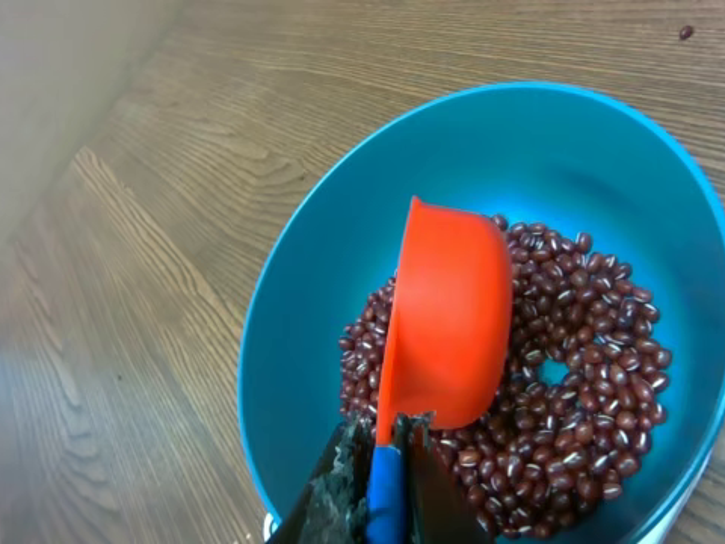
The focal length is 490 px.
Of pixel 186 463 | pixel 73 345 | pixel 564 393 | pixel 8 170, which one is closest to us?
pixel 564 393

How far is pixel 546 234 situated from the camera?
0.202m

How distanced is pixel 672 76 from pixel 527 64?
92 millimetres

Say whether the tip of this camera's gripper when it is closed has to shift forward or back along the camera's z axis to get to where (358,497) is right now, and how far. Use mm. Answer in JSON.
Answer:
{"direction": "back", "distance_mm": 22}

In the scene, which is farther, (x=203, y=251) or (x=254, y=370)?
(x=203, y=251)

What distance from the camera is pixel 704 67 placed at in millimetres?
241

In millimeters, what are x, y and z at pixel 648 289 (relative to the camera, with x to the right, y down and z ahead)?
(103, 6, 168)

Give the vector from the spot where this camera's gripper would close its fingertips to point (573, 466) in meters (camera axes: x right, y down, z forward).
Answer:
(0.061, 0.028, 0.058)

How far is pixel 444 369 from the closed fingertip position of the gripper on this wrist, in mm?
25

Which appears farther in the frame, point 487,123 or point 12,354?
point 12,354

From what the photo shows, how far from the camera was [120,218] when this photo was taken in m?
0.587

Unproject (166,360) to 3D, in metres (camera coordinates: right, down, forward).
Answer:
(-0.158, 0.072, 0.410)

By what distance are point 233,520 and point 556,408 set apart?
0.722ft

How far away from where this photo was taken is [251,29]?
0.605 metres

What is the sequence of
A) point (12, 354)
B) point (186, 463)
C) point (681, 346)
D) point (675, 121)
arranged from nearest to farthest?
point (681, 346) < point (675, 121) < point (186, 463) < point (12, 354)

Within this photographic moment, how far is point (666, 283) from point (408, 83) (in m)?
0.275

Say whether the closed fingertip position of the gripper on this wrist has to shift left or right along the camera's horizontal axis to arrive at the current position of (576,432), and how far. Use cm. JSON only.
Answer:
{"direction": "right", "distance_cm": 6.5}

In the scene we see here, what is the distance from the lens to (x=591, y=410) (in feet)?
0.527

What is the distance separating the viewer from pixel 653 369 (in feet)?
0.513

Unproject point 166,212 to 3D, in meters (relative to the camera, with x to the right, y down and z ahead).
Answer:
(-0.202, -0.062, 0.524)

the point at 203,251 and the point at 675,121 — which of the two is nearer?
the point at 675,121

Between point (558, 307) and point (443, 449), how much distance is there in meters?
0.069

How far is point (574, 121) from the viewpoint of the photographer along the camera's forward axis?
16.1 centimetres

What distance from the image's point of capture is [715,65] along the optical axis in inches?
9.36

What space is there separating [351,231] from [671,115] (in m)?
0.177

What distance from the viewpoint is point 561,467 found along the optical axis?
154mm

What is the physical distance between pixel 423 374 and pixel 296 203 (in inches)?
11.88
